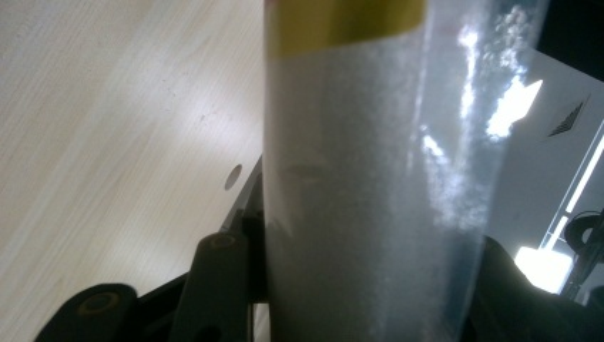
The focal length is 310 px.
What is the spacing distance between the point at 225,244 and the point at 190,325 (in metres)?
0.03

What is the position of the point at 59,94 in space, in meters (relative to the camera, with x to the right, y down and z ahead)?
(-0.139, -0.044, 0.176)

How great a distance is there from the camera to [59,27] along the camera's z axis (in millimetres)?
158

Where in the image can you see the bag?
[371,198]

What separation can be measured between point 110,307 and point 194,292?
16 mm

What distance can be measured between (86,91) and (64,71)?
0.02 meters

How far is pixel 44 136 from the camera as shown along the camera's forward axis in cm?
18.0

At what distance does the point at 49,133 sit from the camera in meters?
0.18

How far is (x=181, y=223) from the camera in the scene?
0.37 meters

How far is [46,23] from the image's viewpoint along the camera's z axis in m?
0.15

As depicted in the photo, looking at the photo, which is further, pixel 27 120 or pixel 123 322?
pixel 27 120

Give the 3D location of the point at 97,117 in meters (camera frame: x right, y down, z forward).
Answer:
(-0.138, -0.036, 0.208)

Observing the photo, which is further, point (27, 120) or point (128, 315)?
point (27, 120)

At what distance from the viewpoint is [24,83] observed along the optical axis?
15.6cm

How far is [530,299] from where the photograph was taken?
0.06m

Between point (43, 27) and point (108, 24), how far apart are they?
1.49 inches

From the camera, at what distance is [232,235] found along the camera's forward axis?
81 mm
